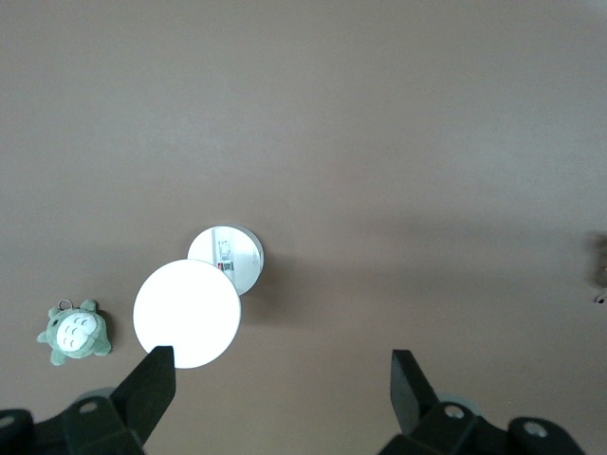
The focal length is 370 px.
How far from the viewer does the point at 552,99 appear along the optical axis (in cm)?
56.5

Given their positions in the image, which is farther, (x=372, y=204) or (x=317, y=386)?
(x=317, y=386)

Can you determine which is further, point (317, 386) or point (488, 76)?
point (317, 386)

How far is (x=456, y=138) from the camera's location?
57.8 centimetres

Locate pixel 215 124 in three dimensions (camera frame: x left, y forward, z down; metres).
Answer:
(0.144, 0.584, -0.170)

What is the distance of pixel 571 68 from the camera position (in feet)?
1.831

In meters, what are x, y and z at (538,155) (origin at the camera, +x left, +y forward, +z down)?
(-0.368, 0.579, -0.120)

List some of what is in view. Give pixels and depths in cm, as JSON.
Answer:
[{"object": "grey-green plush", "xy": [76, 335], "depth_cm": 57.9}, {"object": "white disc lamp", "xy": [187, 313], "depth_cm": 40.2}]

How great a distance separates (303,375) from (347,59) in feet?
1.741

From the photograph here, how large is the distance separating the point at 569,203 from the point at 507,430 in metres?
0.622

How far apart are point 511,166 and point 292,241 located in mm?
371

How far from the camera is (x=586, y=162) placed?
57.9cm

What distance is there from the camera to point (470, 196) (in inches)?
23.28

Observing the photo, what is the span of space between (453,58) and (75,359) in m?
0.815

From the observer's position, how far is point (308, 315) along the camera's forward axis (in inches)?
24.74

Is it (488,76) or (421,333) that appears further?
(421,333)

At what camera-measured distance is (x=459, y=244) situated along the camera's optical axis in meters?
0.604

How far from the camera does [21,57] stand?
22.61 inches
